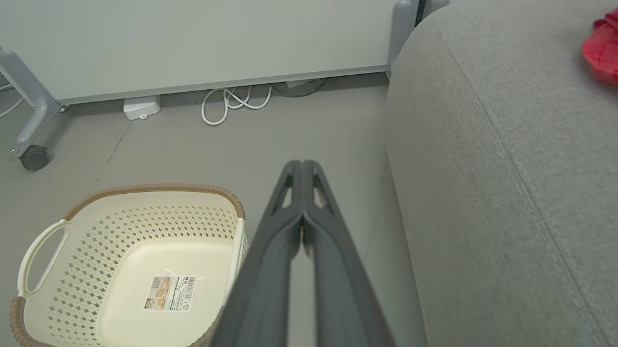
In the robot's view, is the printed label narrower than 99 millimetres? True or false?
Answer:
true
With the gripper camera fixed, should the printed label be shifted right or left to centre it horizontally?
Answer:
right
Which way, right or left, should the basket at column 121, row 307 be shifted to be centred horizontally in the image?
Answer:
right
